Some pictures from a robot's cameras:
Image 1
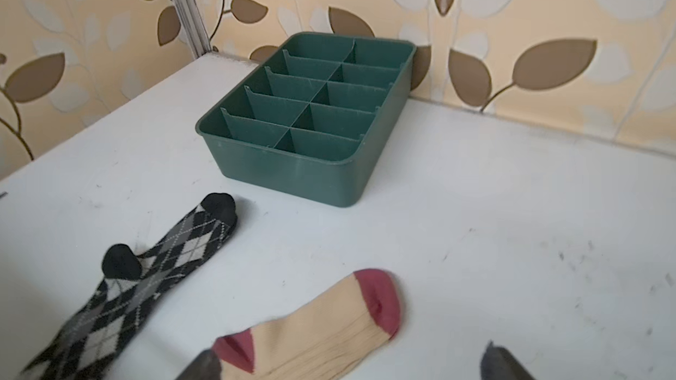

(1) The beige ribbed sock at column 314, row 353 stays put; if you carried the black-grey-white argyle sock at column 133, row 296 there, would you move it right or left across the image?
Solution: right
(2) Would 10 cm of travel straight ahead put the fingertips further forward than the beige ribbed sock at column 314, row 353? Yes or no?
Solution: no
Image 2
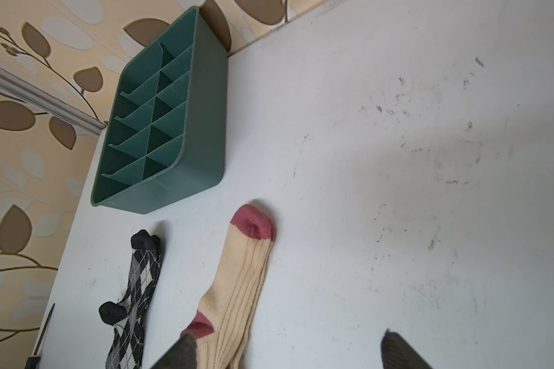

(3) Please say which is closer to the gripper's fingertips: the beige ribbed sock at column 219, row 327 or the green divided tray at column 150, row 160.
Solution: the beige ribbed sock
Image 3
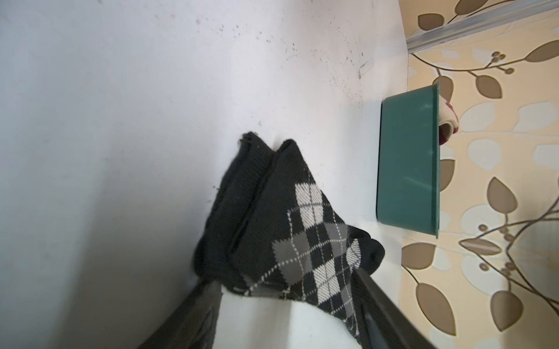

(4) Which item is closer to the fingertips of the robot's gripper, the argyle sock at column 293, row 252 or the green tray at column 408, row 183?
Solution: the argyle sock
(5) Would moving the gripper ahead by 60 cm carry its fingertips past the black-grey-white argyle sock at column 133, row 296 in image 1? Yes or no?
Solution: yes
